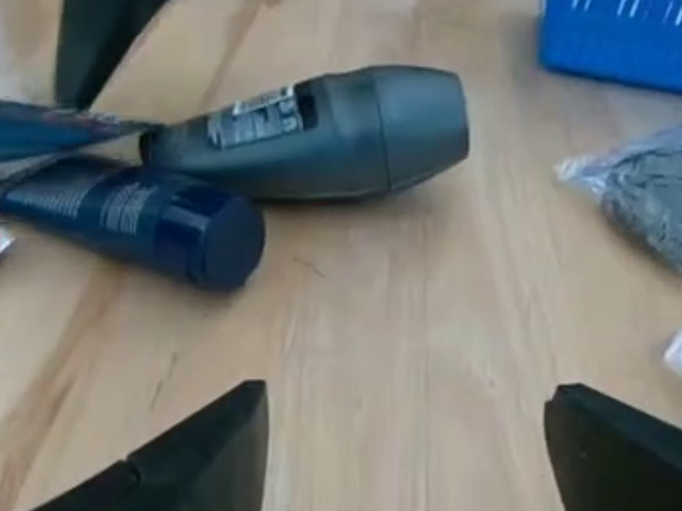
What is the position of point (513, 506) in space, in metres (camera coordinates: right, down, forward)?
(0.040, 0.058, 0.146)

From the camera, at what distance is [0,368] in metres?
0.163

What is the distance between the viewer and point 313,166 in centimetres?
21.1

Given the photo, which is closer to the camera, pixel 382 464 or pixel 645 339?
pixel 382 464

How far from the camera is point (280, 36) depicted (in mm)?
341

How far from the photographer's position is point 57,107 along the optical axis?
0.237 metres

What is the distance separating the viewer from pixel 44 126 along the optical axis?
206 millimetres

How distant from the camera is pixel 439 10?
1.290 ft

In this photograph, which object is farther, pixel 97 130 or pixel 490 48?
pixel 490 48

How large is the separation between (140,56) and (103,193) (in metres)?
0.141

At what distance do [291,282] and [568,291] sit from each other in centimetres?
8.8

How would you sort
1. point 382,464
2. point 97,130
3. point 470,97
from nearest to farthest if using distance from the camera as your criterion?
point 382,464 → point 97,130 → point 470,97

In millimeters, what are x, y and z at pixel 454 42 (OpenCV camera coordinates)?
(62, -115, 358)

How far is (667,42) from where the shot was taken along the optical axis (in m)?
0.313

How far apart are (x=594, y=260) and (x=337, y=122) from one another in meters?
0.099

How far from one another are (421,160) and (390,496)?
113 millimetres

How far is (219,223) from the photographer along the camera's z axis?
180mm

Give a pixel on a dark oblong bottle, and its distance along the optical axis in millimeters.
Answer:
(323, 130), 209 millimeters
